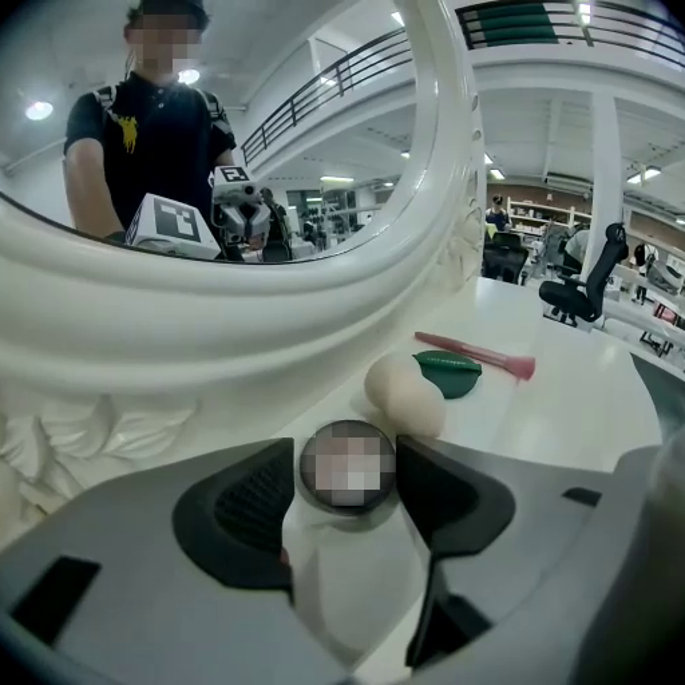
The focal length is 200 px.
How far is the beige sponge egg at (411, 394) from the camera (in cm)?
11.2
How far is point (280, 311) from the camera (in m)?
0.08
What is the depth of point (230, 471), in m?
0.06
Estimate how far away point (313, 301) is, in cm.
9.2
